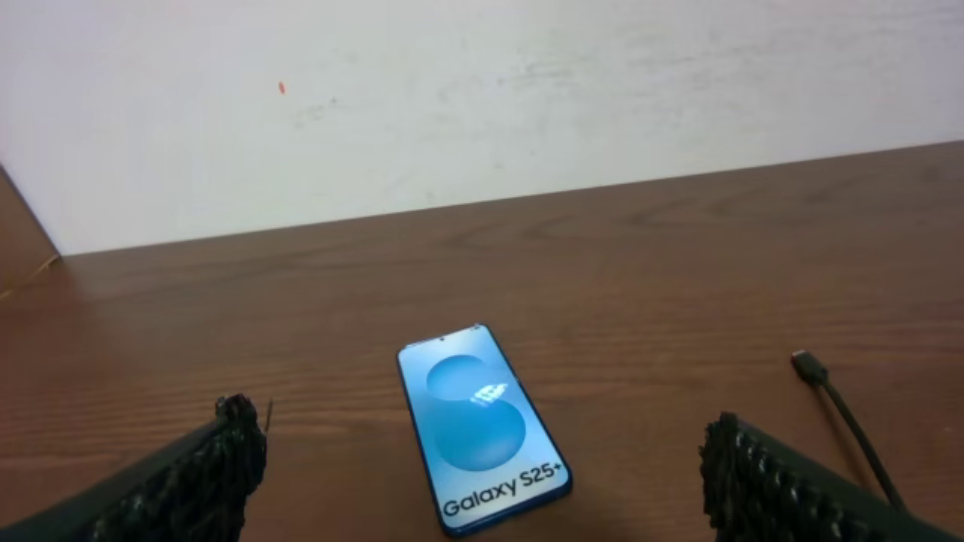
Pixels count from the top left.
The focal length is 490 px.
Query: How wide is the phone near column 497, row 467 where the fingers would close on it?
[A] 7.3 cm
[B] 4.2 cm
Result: A
